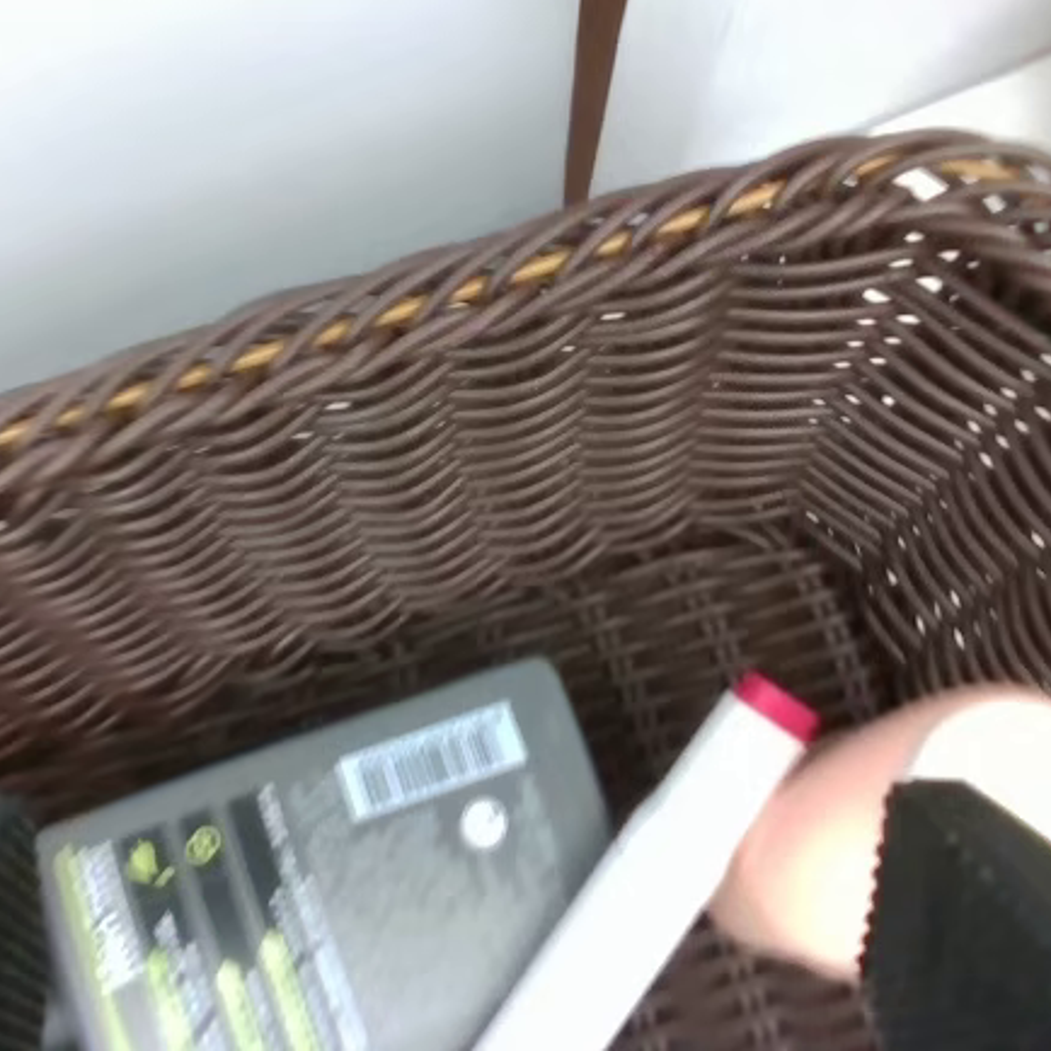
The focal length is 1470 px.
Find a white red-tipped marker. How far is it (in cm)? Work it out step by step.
Location: (655, 870)
Endpoints: (606, 855), (696, 916)
Span in the image = sqrt((696 - 606)**2 + (916 - 855)**2) = 109 px
Actual span ~ 1.7 cm
Distance = focal length * actual span / span in the image = 1470 * 1.7 / 109 = 22.9 cm
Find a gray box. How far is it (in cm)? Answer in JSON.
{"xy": [330, 882], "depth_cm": 25.5}
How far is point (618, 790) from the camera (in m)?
0.296
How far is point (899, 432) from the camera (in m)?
0.267
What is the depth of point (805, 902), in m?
0.209
